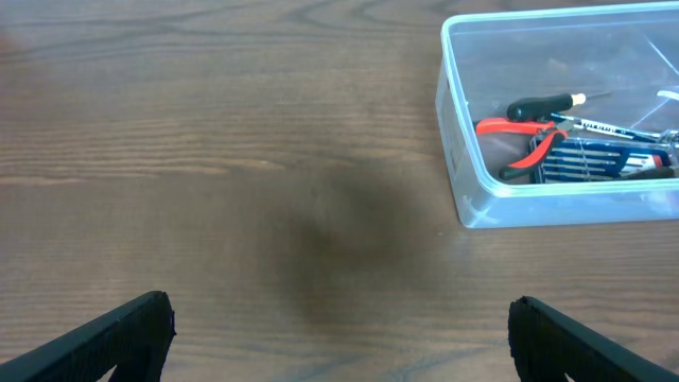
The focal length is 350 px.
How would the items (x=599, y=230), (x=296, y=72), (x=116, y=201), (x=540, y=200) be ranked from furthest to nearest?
(x=296, y=72) → (x=116, y=201) → (x=599, y=230) → (x=540, y=200)

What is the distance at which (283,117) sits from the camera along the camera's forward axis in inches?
15.50

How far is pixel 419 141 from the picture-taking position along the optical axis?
369mm

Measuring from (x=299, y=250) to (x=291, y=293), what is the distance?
0.127ft

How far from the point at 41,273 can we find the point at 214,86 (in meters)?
0.261

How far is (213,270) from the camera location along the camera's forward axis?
1.027 ft

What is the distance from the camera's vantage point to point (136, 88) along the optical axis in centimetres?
42.6

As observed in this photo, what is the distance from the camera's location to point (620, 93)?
0.386m

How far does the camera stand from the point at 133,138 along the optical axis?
38.9cm

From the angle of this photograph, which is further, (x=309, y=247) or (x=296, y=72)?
(x=296, y=72)

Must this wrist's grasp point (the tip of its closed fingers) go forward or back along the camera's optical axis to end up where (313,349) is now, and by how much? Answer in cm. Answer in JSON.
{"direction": "forward", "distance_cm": 18.3}

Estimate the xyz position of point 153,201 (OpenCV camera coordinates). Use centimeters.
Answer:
(-19.3, 1.0, 35.0)

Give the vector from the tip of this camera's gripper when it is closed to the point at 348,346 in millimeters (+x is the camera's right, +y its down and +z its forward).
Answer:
(6, 92, 183)

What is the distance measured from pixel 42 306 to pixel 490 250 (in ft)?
1.324

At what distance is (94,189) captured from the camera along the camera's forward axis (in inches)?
14.14

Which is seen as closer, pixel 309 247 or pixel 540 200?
pixel 540 200

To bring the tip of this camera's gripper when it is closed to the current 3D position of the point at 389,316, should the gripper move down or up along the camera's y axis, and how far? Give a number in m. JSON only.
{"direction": "down", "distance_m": 0.071}

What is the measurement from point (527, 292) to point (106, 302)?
368 millimetres

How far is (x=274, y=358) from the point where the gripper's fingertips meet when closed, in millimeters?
214

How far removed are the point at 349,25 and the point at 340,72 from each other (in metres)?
0.088

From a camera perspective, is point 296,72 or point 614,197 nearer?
point 614,197

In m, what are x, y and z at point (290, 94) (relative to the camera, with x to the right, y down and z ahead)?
(-0.062, -0.115, 0.409)

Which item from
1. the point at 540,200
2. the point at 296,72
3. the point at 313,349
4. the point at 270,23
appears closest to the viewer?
the point at 540,200

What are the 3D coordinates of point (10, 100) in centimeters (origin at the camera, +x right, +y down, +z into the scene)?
(-41.4, -11.4, 42.6)

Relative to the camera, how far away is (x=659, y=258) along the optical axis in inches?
11.81

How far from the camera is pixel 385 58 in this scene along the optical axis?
43.0cm

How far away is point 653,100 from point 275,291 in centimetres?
45.5
